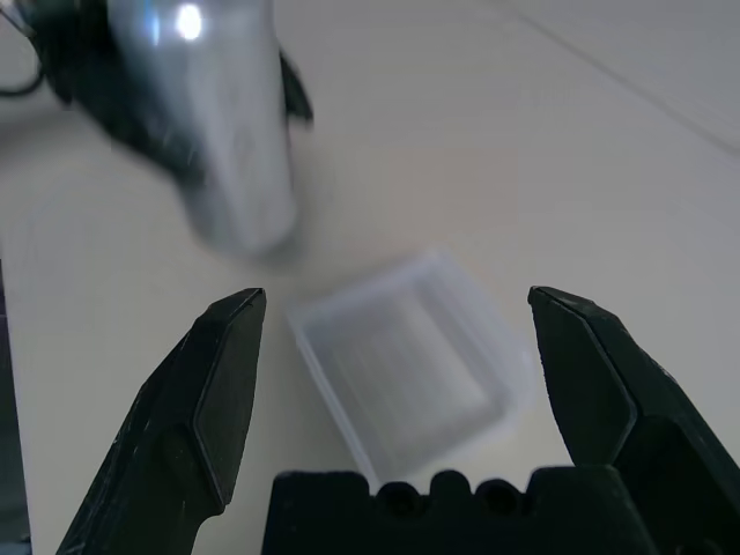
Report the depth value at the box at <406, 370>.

Depth: 10.7 in.

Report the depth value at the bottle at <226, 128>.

Depth: 7.3 in.

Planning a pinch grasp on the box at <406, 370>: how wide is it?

About 4.8 in, judging by the image.

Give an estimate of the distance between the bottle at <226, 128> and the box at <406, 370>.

Best guess: 6.5 in.

